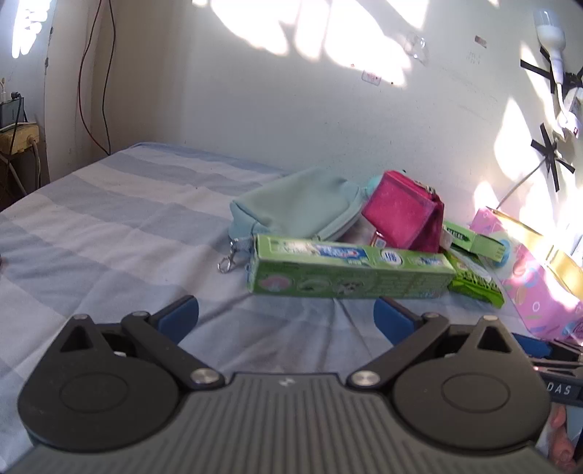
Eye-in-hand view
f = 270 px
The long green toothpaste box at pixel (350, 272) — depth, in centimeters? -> 21.7
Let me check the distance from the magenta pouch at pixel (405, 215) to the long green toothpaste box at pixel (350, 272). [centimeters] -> 10.5
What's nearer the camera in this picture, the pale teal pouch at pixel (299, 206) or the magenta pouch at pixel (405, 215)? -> magenta pouch
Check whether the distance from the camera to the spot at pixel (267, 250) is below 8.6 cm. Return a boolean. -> false
